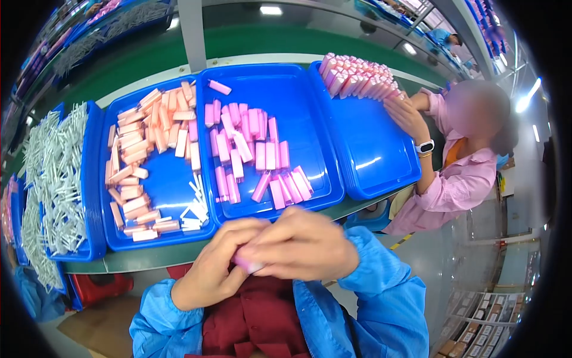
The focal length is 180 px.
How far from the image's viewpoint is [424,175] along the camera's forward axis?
0.39 meters

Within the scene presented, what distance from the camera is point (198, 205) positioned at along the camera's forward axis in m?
0.29

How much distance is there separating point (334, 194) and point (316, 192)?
37mm

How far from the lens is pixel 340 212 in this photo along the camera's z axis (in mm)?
365

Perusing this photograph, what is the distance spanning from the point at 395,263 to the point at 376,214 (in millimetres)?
958

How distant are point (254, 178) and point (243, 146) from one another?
0.06 meters

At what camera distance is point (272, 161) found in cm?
32.3

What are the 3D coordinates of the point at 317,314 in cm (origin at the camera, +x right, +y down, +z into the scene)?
(5.3, 17.7, 19.3)

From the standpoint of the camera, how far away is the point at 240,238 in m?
0.19

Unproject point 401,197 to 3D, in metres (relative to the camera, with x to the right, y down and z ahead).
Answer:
(0.553, 0.071, 0.682)

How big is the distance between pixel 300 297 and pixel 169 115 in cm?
39.9

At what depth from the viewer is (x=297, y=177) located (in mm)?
328

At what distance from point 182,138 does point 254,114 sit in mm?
138

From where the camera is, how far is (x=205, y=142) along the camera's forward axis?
0.30 m

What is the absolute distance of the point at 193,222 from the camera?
28.5 cm

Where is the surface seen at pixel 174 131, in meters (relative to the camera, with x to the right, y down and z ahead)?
(-0.191, -0.092, 0.287)

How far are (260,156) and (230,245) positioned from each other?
0.18m

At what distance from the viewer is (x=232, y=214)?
0.30 m
